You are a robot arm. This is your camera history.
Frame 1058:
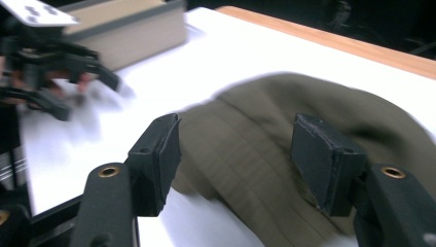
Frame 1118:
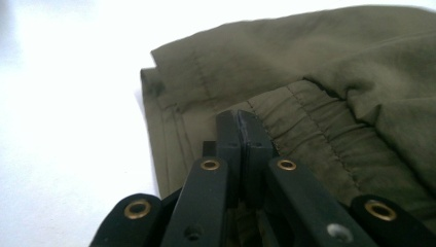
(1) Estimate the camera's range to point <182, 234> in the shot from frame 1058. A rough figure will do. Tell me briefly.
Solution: I'd say 198 millimeters.
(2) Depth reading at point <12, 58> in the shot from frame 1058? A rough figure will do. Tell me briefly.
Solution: I'd say 264 millimeters.
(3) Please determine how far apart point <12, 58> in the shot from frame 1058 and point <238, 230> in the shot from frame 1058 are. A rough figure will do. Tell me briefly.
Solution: Estimated: 320 millimeters.
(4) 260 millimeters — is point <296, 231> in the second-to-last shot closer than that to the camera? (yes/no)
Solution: Yes.
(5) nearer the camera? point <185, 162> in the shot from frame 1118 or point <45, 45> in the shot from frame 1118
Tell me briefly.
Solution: Point <185, 162> in the shot from frame 1118 is closer.
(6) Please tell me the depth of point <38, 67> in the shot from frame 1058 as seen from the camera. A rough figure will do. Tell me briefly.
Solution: 276 millimeters from the camera.
